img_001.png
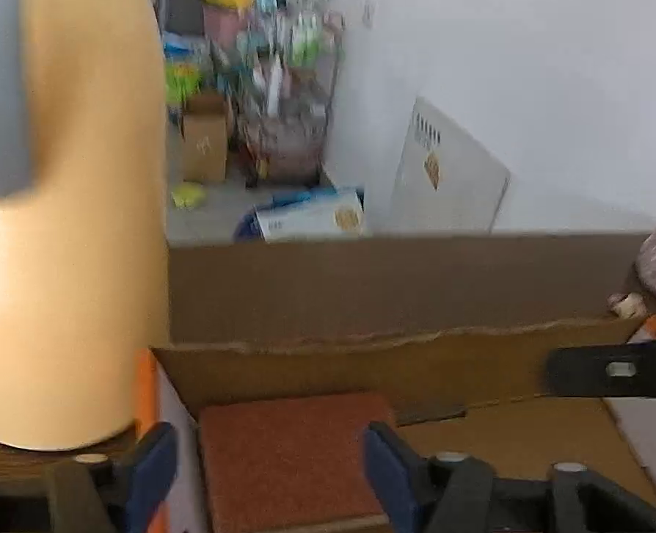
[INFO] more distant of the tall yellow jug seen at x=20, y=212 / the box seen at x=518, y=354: box
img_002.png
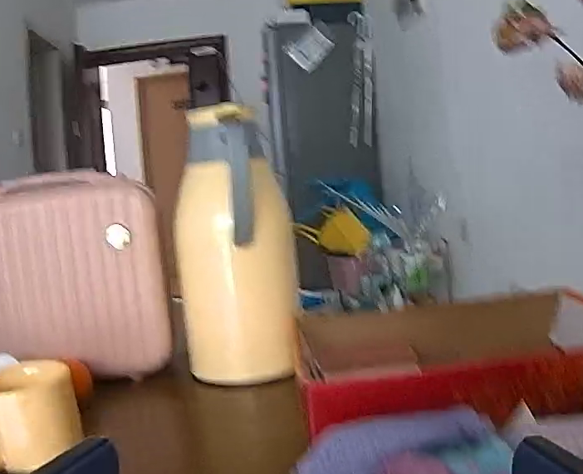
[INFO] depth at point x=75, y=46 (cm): 440
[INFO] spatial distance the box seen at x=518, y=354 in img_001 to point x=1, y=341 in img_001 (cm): 29
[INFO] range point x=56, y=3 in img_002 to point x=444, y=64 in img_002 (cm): 316
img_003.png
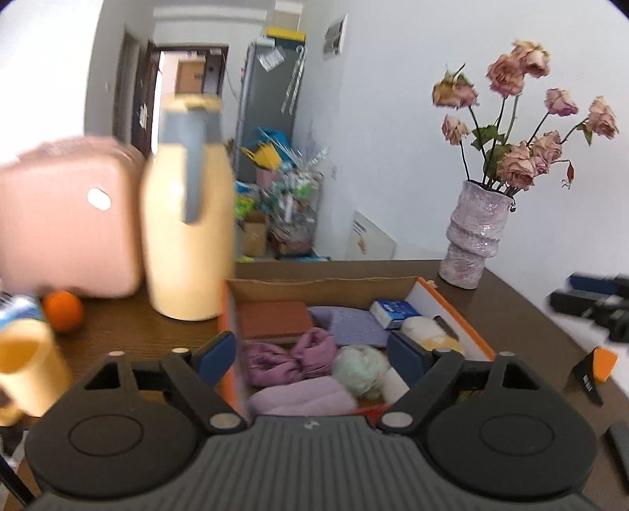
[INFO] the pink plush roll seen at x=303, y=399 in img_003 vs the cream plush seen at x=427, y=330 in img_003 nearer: pink plush roll
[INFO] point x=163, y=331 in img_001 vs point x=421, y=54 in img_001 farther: point x=421, y=54 in img_001
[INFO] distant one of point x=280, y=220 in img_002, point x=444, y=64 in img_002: point x=444, y=64 in img_002
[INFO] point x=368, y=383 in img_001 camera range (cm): 30
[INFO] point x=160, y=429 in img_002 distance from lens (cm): 57
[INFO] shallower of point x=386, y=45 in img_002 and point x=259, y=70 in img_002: point x=386, y=45 in img_002
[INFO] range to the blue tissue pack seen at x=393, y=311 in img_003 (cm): 45
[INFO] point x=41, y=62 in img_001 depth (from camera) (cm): 15
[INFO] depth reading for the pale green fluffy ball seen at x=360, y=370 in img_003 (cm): 30
